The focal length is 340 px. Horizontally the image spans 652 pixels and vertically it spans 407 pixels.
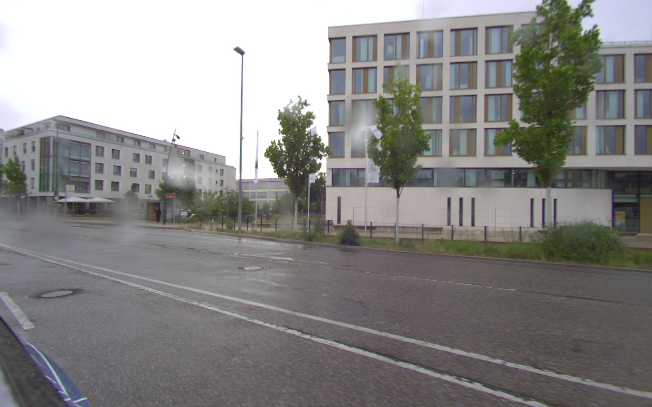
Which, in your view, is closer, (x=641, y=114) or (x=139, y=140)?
(x=641, y=114)

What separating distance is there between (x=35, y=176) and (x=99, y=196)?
947cm

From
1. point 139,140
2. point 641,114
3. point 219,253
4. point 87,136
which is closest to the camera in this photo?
point 219,253

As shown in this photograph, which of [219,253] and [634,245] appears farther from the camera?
[219,253]

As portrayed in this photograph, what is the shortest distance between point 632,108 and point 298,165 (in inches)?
1333

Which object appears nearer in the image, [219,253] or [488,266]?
[488,266]

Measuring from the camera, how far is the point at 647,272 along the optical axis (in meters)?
7.28

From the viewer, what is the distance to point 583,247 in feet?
26.8

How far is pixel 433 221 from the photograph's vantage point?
33779 mm

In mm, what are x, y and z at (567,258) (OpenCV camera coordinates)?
(6464, 1442, 8869)

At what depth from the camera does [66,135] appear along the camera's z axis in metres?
56.3

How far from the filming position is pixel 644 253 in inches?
342

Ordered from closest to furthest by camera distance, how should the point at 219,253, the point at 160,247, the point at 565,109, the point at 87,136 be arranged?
the point at 565,109 → the point at 219,253 → the point at 160,247 → the point at 87,136

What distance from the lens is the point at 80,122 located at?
59804mm

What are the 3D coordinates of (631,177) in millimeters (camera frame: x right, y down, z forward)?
(38519, -3025, 41993)

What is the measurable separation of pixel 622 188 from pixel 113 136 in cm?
7942

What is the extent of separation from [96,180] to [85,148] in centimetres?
591

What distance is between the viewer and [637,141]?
102ft

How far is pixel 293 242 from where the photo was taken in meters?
14.1

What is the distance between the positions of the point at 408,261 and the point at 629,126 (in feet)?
109

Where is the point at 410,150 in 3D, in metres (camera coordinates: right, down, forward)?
(3.29, -1.87, 12.49)

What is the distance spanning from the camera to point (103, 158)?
205 ft

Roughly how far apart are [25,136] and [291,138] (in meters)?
69.8
